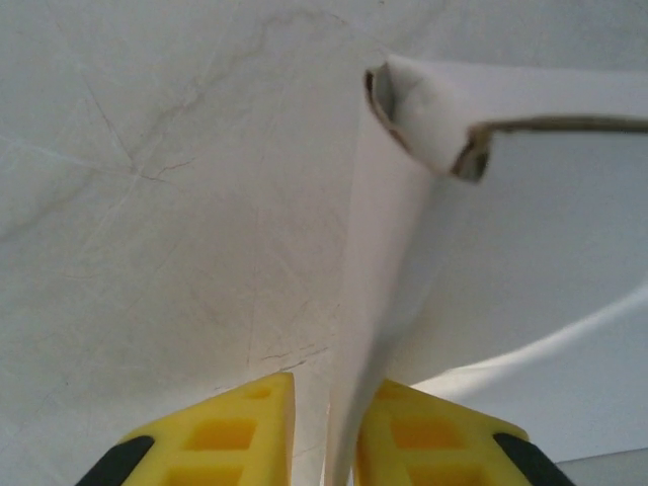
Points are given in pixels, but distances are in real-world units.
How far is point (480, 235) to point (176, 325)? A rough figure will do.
10 centimeters.
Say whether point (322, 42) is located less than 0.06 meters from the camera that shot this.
No.
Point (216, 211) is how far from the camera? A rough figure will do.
11 centimeters.
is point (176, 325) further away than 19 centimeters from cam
No.
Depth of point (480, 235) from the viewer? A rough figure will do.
13 centimeters.
